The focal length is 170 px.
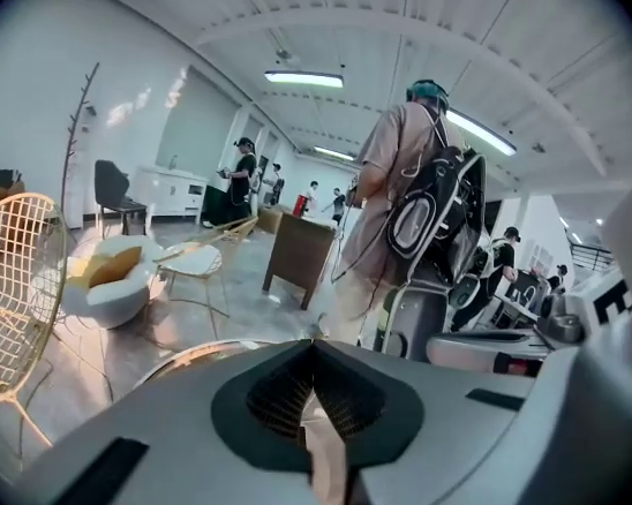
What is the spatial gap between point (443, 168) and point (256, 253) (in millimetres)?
2289

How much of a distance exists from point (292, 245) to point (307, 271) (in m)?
0.247

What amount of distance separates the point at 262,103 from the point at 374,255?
4.300 meters

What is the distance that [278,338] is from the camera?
1070 millimetres

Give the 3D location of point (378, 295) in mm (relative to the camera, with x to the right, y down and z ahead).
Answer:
(250, 172, 664)

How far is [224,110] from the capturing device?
101.29 inches

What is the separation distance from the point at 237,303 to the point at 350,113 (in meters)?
3.645

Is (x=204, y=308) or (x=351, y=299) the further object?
(x=204, y=308)

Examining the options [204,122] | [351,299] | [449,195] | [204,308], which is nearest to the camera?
[449,195]

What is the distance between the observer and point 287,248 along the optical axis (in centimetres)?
141.0

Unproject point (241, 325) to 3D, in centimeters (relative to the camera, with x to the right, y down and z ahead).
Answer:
(-48.7, 48.6, 104.4)

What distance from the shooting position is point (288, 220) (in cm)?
136.2

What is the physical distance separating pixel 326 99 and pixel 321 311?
3497mm

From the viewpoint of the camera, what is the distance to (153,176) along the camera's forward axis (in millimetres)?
1609

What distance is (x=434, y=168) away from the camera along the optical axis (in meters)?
0.428

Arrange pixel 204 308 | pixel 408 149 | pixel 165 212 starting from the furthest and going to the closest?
1. pixel 165 212
2. pixel 204 308
3. pixel 408 149

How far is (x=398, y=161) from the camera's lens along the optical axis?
1.697 ft

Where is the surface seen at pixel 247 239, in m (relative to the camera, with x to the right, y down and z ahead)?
(-1.140, -0.222, 2.770)

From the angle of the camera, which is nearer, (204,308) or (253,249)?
(204,308)

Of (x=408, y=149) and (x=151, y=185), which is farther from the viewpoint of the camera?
(x=151, y=185)

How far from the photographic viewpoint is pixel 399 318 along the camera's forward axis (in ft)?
2.029

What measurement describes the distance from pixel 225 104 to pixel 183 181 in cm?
190.2

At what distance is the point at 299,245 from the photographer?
1382 millimetres
